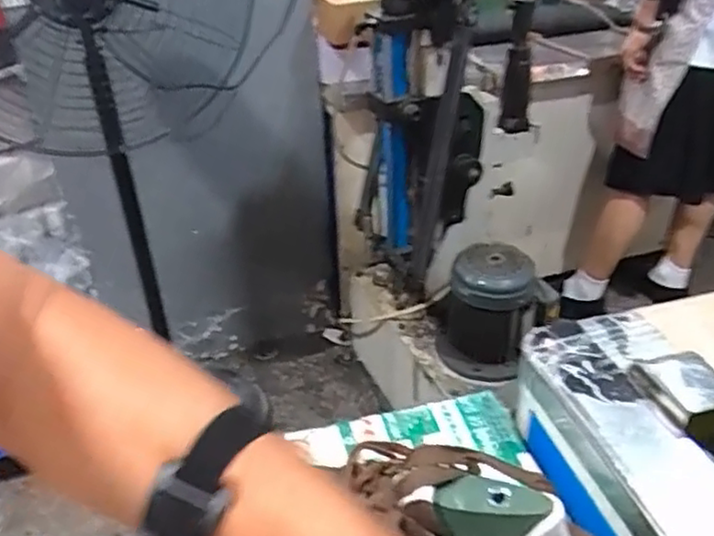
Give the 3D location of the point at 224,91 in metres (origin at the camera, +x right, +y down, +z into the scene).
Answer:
(-0.281, -0.374, 1.424)

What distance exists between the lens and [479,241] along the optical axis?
138.0 cm

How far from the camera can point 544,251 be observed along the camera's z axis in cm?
182.5

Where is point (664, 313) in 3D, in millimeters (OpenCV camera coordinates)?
(310, 46, 677)

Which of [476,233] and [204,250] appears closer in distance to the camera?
[476,233]

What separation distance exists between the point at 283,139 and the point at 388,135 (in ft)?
1.571

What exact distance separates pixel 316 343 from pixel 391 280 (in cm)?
36.9

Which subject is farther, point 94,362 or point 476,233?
point 476,233

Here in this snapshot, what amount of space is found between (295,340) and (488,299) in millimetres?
722

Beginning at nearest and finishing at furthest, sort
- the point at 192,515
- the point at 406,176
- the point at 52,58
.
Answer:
the point at 192,515 → the point at 52,58 → the point at 406,176

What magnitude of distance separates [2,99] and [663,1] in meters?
1.481

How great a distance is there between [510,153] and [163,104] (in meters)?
0.690

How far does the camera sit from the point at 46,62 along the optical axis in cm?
108.8

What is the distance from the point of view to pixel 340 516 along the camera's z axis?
0.283 m

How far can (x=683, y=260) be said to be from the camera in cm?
191.3

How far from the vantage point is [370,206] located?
4.816ft

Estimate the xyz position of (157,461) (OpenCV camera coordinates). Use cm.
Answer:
(-8.9, 8.6, 29.9)

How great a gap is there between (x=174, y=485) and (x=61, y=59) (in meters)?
0.993

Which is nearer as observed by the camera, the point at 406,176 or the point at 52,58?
the point at 52,58

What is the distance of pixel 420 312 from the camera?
1.493m

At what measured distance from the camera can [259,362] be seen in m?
1.822

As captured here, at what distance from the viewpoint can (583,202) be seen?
1730 millimetres

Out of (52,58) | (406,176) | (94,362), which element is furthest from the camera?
(406,176)
